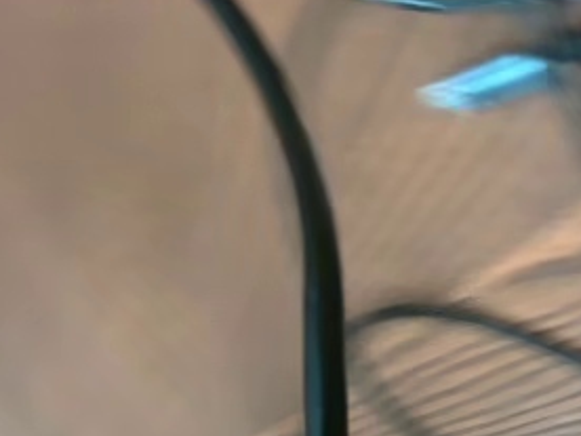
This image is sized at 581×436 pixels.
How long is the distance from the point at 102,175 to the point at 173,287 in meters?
0.068

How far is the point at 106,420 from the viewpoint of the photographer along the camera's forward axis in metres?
0.556

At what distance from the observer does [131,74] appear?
0.298 m

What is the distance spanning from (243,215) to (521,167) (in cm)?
13.3

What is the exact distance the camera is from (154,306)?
0.389 m

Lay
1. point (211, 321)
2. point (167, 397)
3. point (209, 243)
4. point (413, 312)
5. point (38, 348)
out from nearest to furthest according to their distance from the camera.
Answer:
point (413, 312)
point (209, 243)
point (211, 321)
point (167, 397)
point (38, 348)

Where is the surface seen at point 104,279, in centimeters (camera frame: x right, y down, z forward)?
(-11.2, 3.8, 42.4)

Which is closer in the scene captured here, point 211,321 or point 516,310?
point 516,310

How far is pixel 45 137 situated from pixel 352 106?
0.234m

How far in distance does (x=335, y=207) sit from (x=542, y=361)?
8.6 cm

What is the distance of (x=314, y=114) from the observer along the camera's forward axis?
0.228 metres

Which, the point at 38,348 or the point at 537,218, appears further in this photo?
the point at 38,348

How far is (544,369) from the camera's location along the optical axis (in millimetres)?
205

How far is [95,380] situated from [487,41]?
44.0 cm

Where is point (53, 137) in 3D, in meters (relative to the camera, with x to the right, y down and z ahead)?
(-0.128, -0.043, 0.383)

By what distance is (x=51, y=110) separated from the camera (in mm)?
368

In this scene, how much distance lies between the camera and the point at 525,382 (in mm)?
213

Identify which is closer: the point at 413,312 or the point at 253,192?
the point at 413,312

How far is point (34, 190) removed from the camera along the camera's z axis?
43.5 centimetres

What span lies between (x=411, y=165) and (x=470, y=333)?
6.0 centimetres

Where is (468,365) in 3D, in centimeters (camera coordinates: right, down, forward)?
(6.1, 5.0, 22.8)

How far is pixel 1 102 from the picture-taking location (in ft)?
1.353

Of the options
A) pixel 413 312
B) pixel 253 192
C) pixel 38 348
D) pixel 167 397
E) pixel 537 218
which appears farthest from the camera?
pixel 38 348
